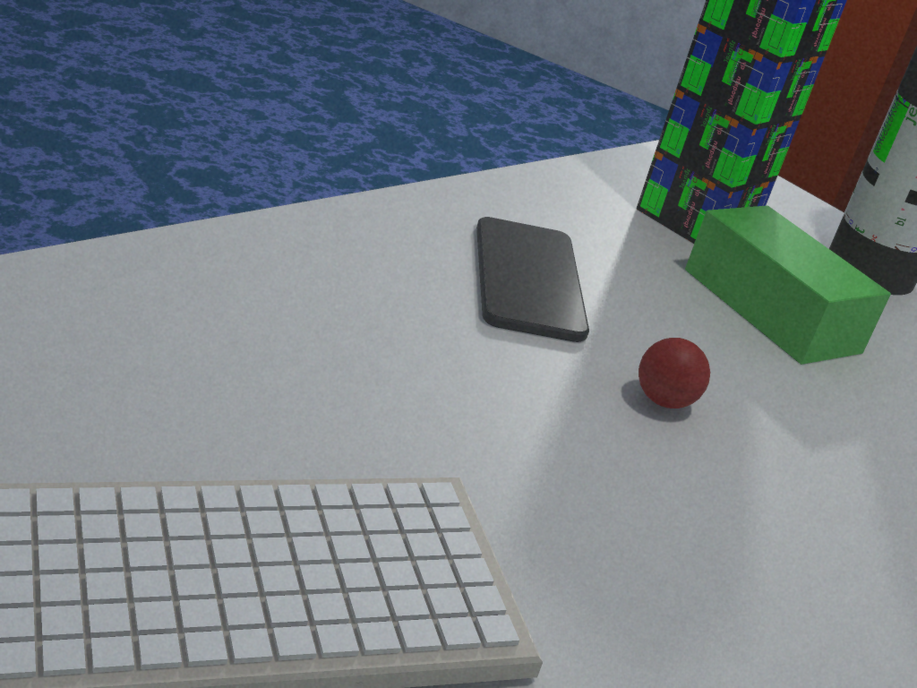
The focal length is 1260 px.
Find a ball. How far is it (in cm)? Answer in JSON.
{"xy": [674, 373], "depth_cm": 77.5}
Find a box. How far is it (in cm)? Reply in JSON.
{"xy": [786, 283], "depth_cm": 89.4}
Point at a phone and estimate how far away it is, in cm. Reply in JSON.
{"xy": [530, 280], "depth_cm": 88.9}
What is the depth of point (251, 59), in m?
3.00
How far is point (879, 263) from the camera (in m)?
1.01
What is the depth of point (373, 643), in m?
0.55
